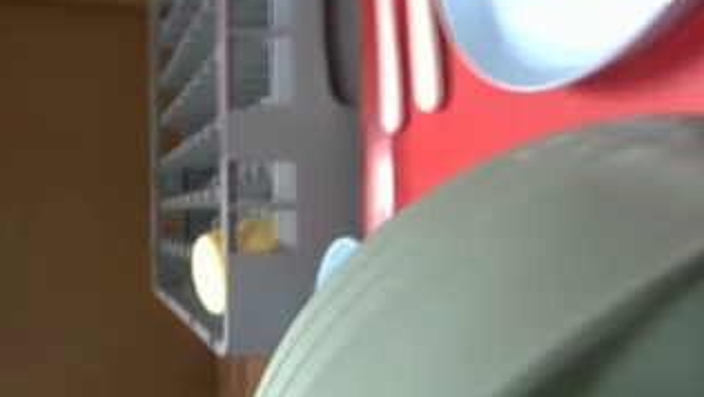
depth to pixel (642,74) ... 0.268 meters
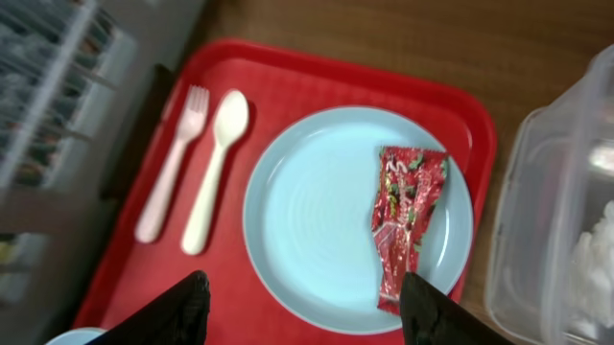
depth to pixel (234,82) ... 0.321 meters
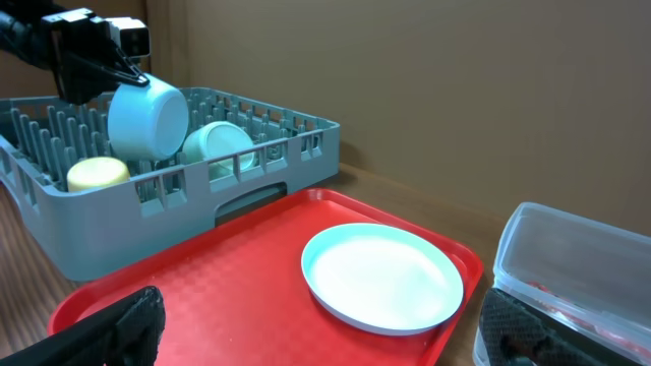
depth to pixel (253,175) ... 0.504 meters
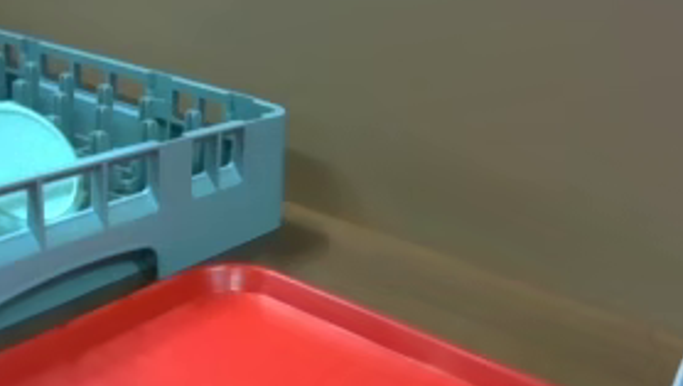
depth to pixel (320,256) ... 0.638 meters
